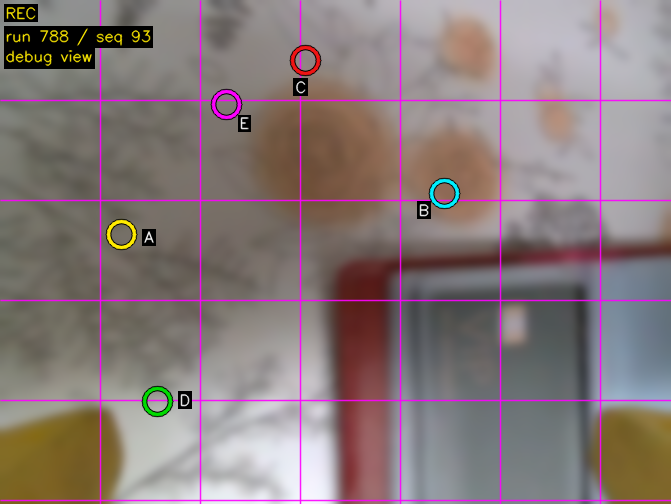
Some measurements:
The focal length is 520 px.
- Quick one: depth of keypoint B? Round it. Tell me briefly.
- About 15 cm.
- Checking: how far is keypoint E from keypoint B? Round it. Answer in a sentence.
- The distance is about 7 cm.
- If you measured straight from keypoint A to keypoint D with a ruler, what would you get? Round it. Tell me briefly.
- Roughly 4 cm in a straight line.
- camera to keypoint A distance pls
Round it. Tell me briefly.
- Somewhere near 13 cm.
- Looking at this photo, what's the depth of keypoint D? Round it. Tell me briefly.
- Estimated at 13 cm.
